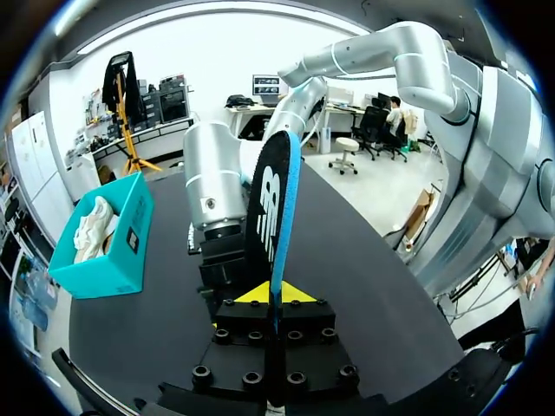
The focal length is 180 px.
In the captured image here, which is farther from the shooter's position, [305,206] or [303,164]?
[303,164]

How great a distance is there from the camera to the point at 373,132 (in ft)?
8.758

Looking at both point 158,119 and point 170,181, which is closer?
point 170,181

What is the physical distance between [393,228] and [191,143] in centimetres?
190.5

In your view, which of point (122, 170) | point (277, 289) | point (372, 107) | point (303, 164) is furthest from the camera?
point (372, 107)

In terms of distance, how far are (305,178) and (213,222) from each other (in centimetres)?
51.1

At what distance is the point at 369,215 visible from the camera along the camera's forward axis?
1745 mm

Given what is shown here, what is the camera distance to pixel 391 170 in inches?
103.60

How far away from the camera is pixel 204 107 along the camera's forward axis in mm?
2309

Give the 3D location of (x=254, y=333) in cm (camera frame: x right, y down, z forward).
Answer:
(-0.9, 5.3, 6.7)

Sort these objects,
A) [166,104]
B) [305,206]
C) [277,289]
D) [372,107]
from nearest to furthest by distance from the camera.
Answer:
[277,289]
[305,206]
[166,104]
[372,107]

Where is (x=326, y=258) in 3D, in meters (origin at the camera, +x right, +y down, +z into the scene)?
(0.122, 0.113, 0.426)

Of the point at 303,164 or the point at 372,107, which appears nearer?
the point at 303,164

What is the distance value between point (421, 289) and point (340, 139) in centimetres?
234.4

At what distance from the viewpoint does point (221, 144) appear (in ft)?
0.928

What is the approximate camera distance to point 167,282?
0.354m

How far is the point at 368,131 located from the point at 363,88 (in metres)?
1.362

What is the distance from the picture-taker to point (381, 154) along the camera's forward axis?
10.286ft

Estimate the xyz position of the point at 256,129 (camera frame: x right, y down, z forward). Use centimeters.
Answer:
(-31.5, -130.7, 267.1)

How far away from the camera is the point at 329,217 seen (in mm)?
539

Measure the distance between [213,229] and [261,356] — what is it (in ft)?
0.768

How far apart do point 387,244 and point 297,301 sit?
19.09 inches

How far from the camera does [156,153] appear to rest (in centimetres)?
247.6
